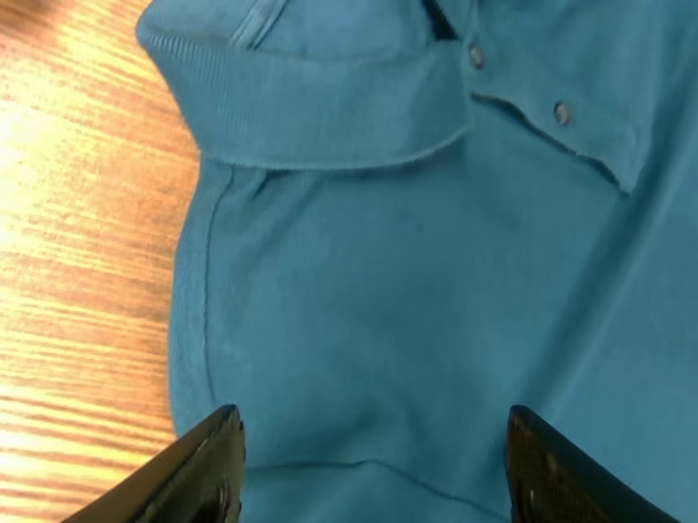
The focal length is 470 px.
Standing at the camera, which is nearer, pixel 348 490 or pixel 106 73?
pixel 106 73

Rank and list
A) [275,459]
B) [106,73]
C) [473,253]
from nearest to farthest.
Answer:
[106,73] < [275,459] < [473,253]

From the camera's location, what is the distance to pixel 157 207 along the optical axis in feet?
0.623

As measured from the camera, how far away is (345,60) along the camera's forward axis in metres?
0.206

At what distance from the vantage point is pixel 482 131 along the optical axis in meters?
0.232

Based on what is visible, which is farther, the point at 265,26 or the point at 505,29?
the point at 505,29

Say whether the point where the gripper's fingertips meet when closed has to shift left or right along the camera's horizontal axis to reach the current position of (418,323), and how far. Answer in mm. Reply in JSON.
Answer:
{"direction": "right", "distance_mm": 28}

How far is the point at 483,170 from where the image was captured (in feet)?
0.764

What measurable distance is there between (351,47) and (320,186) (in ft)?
0.210

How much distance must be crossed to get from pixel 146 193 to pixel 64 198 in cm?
2.8

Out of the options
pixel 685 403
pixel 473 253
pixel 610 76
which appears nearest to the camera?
pixel 473 253

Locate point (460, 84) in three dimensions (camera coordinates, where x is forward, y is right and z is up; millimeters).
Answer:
(223, 54, 85)

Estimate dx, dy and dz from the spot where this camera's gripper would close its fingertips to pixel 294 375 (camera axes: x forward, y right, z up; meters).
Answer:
(0.111, -0.029, -0.016)

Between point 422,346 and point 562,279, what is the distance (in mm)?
90

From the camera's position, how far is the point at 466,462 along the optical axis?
235mm

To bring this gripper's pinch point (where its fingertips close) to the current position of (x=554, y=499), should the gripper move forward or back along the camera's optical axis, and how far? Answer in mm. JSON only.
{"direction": "back", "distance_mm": 26}

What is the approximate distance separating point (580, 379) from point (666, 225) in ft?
0.363

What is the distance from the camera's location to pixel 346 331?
0.699 ft

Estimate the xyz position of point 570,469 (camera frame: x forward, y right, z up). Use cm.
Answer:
(6.5, 3.2, -3.0)

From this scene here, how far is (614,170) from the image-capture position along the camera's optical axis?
259mm

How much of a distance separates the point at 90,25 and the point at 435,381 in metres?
0.207

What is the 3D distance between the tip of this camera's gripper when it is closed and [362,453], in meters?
0.134

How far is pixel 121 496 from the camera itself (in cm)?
6.2

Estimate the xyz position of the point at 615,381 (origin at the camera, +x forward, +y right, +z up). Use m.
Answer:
(0.265, 0.156, -0.070)

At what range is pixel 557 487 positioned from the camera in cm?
6.7

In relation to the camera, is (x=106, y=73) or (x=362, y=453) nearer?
(x=106, y=73)

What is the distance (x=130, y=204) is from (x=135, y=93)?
4.3 centimetres
